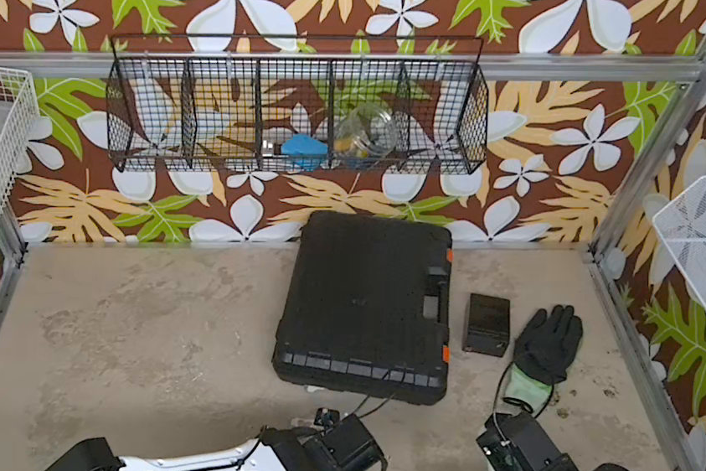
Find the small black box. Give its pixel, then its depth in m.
(486, 332), 1.049 m
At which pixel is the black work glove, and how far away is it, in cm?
(543, 350), 105.5 cm
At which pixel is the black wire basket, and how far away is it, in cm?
(261, 105), 98.8 cm
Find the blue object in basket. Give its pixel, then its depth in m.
(305, 152), 0.955 m
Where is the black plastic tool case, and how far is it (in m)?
(367, 291), 1.085 m
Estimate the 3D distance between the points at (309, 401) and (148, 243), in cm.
49.3
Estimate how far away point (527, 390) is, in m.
1.01
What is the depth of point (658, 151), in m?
1.06
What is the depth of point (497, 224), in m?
1.23
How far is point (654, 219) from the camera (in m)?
0.86
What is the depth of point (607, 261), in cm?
126.4
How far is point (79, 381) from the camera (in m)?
1.03
